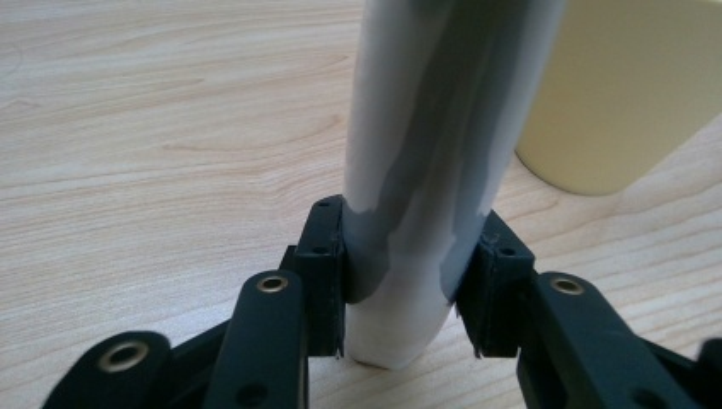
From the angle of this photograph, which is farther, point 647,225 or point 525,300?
point 647,225

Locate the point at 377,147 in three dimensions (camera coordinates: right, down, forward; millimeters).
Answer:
(3, -10, 65)

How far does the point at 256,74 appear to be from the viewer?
0.24 metres

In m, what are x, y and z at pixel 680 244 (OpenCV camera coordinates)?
(0.157, 0.019, 0.181)

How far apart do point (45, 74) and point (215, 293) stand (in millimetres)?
199

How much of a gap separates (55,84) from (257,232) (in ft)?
0.57

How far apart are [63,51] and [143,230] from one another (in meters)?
0.17

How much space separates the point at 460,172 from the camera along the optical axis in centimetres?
6.3

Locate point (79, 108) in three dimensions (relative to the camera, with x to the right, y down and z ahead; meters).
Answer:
(-0.165, -0.057, 0.215)

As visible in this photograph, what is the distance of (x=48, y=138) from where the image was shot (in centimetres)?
19.9

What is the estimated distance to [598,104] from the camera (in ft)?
0.50

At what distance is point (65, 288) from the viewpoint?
5.91 inches

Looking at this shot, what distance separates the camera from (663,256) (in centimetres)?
17.6

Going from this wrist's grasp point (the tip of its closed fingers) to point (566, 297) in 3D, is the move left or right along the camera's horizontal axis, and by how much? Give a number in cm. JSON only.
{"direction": "right", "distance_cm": 2.7}

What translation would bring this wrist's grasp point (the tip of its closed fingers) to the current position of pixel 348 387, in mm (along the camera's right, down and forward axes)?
(-14, 59, 21)

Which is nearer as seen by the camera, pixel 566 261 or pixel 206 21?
pixel 566 261

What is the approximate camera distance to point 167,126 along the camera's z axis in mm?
210

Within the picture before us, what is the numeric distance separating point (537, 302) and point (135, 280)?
0.15 meters

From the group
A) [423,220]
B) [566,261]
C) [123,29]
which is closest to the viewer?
[423,220]

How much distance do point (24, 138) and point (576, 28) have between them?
0.27m

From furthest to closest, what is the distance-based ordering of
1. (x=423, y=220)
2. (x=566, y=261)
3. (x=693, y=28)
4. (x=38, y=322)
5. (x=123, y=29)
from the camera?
(x=123, y=29) > (x=566, y=261) > (x=38, y=322) > (x=693, y=28) > (x=423, y=220)

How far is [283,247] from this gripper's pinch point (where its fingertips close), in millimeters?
71

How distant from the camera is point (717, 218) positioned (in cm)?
19.2

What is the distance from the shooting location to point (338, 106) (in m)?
0.23

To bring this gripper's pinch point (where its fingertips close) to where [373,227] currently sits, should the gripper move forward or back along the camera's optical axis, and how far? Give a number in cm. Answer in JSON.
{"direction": "back", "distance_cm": 3.9}

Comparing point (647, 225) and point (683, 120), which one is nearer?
point (683, 120)

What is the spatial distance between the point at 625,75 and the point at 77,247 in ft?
0.77
